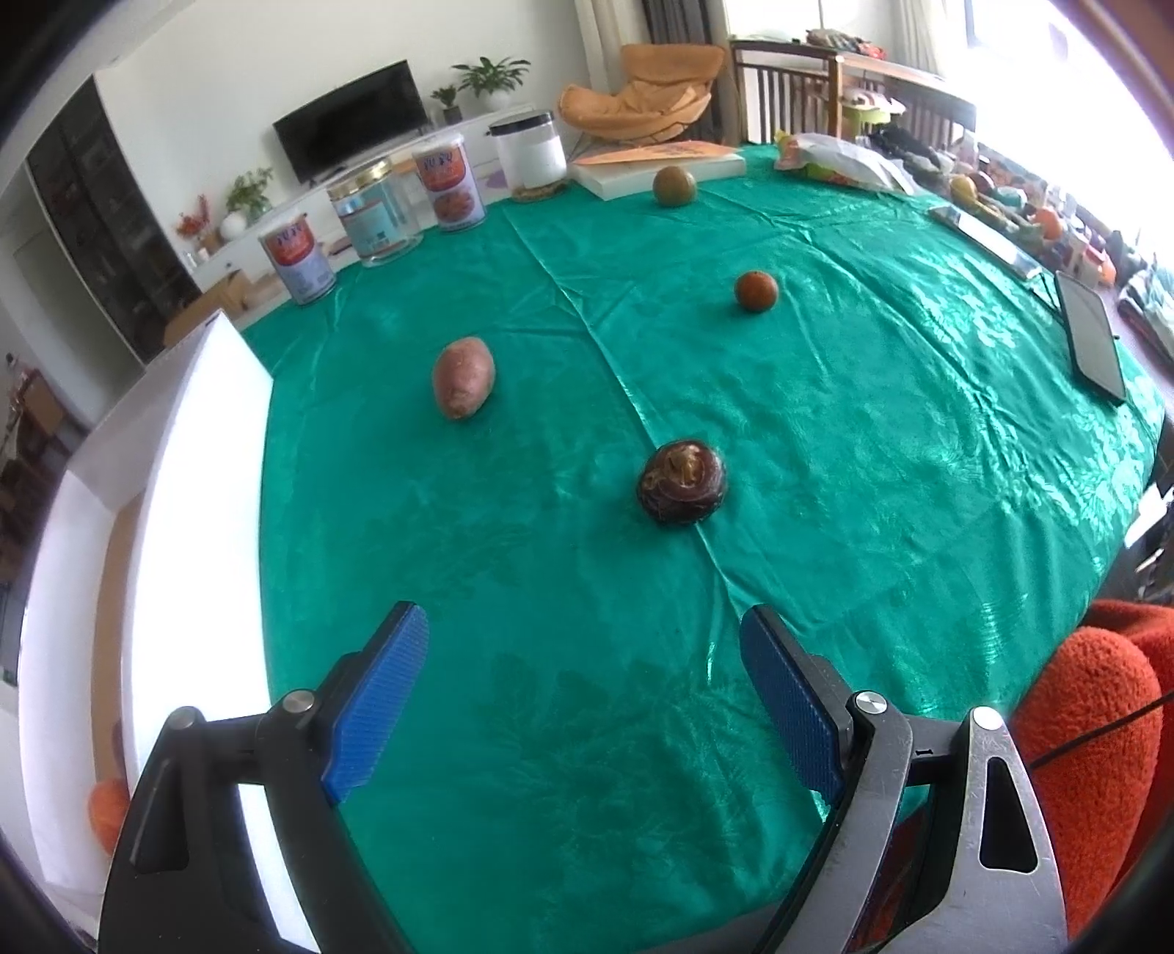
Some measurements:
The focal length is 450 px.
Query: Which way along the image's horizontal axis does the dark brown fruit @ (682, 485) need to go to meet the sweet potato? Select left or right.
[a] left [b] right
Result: a
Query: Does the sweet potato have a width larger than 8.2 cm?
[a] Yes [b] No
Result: b
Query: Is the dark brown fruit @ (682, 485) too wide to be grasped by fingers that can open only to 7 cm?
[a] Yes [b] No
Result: b
